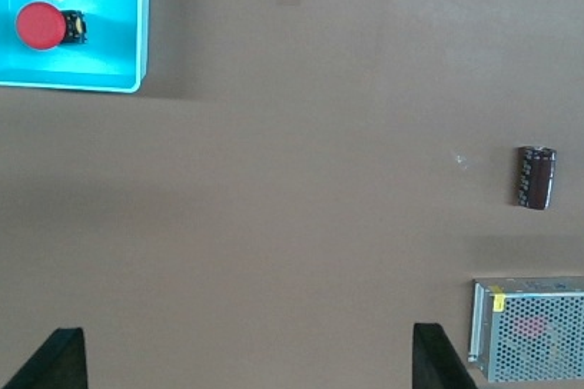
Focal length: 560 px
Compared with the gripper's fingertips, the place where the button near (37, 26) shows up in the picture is higher.
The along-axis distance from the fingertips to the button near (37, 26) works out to 290 mm.
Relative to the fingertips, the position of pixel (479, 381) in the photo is lower.
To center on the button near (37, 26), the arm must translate left.
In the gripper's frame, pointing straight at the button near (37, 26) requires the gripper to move up.
